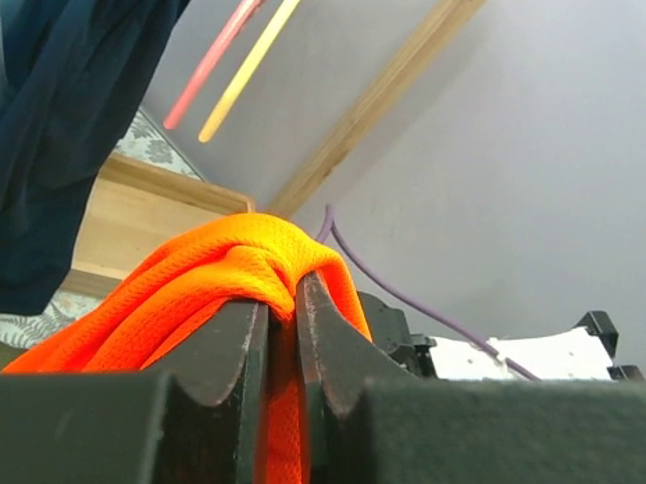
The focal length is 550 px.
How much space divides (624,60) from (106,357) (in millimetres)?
736

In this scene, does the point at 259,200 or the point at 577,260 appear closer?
the point at 577,260

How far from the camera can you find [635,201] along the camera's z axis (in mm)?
719

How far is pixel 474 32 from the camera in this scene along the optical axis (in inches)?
28.90

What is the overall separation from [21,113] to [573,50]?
2.091 feet

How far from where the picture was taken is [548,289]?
2.660 ft

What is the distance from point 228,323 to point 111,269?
2.116ft

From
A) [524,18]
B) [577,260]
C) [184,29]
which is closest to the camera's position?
[524,18]

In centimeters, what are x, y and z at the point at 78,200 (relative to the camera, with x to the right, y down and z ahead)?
(-30.2, -5.1, 65.2)

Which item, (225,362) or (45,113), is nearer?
(225,362)

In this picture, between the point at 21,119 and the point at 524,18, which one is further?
the point at 524,18

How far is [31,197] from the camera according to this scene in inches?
21.26

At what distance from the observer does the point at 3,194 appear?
43.2 centimetres

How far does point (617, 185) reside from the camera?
2.367 feet

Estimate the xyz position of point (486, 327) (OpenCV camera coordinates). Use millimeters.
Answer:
(255, 134, 876)

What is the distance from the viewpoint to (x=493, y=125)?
30.11 inches

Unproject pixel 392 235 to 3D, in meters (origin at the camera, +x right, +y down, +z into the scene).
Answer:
(0.112, -0.012, 0.896)

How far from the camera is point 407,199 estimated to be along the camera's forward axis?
86.2 cm

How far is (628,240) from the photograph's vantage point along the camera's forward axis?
739mm

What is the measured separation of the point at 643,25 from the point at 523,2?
14.1 centimetres

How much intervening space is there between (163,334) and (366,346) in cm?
4.6

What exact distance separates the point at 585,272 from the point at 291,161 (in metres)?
0.483

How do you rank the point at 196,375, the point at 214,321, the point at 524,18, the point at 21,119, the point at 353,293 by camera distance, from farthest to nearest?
the point at 524,18 → the point at 21,119 → the point at 353,293 → the point at 214,321 → the point at 196,375
